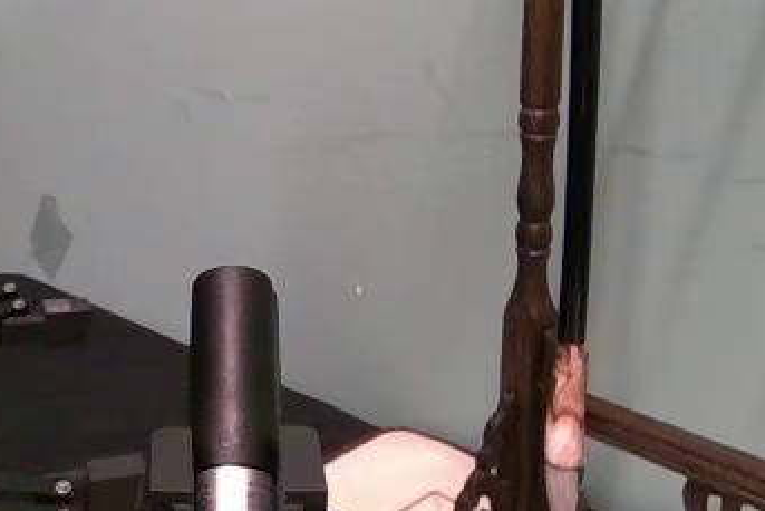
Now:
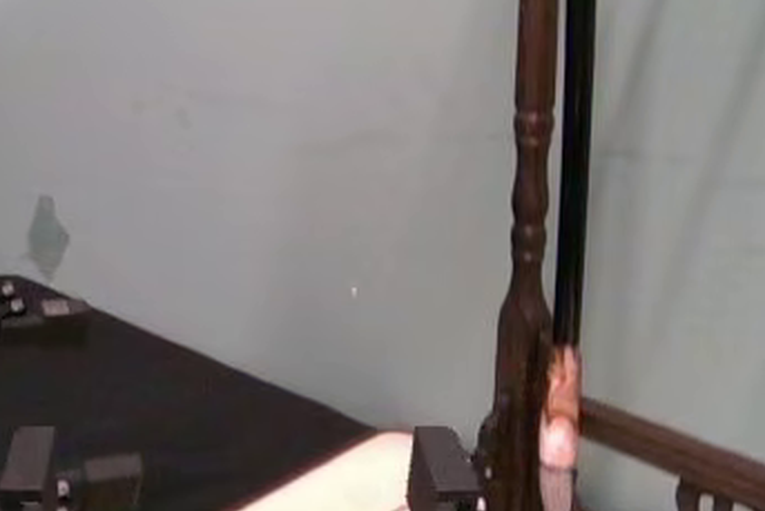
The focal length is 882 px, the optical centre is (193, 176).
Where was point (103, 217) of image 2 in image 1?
[106, 217]
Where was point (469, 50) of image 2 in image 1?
[473, 47]
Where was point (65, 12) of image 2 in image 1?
[68, 11]
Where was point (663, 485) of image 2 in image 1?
[670, 484]
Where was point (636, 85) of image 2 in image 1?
[642, 82]
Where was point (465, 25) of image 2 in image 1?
[469, 22]
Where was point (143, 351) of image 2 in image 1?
[146, 351]
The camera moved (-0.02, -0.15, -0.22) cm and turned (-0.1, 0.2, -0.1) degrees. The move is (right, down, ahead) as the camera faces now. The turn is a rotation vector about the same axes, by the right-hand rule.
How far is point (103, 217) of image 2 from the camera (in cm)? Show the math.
Same point in image 1: (106, 217)
Lens distortion: small
With the camera's turn undone = (106, 217) rotated by (0.1, -0.2, 0.1) degrees = (103, 215)
Shift in y = 215 − 217 = -2 px, too small to triangulate
Estimated depth ≈ 69.3 cm
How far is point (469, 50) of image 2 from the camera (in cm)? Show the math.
Same point in image 1: (473, 47)
Lens distortion: small
With the camera's turn undone = (473, 47) rotated by (0.1, -0.2, 0.1) degrees = (470, 46)
Shift in y = 46 − 50 = -4 px, too small to triangulate
Estimated depth ≈ 43.4 cm
